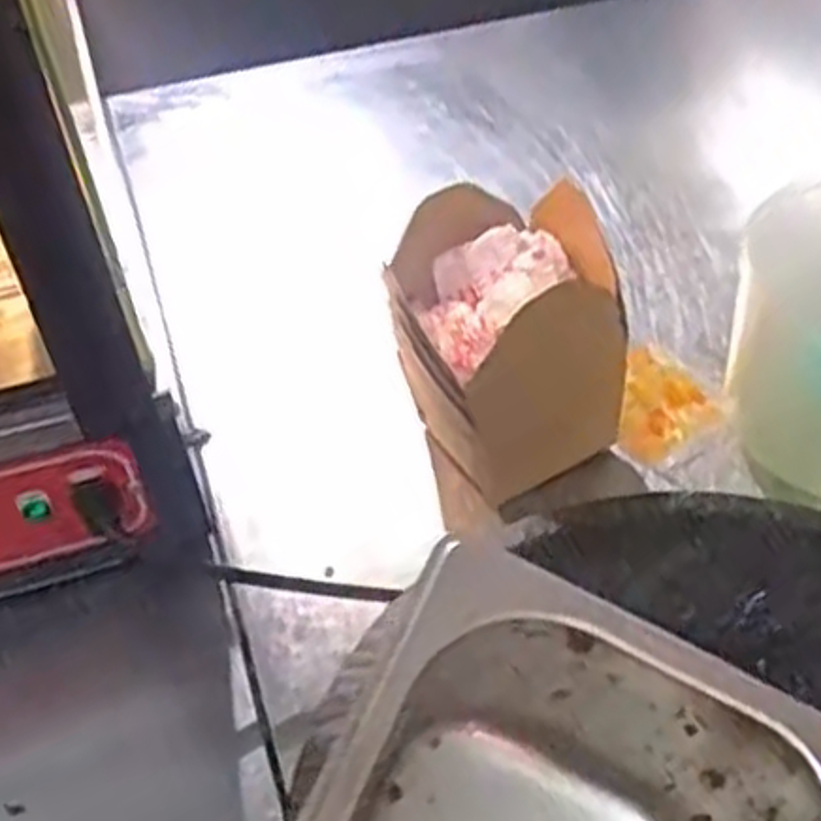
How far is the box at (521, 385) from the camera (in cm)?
69.2
